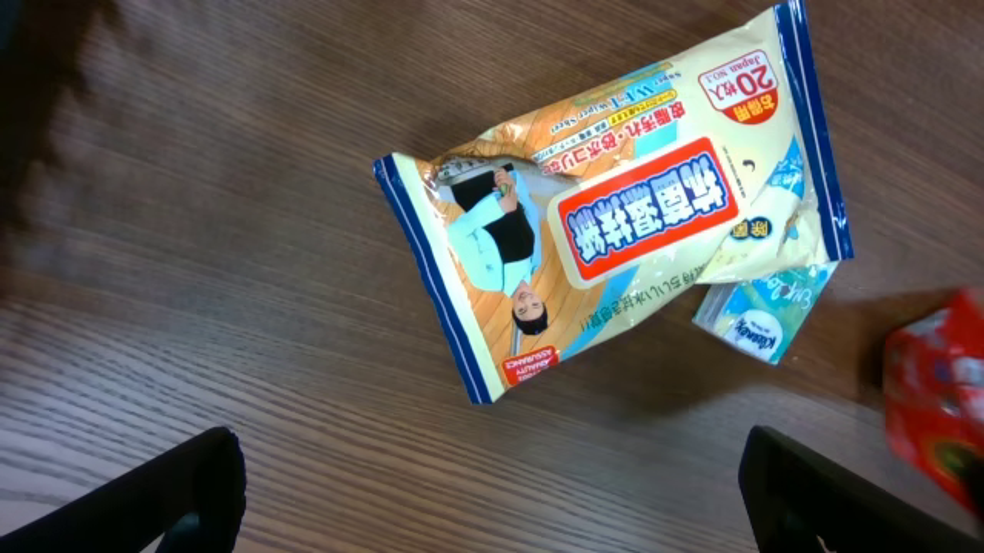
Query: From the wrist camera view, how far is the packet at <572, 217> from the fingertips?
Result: 167 millimetres
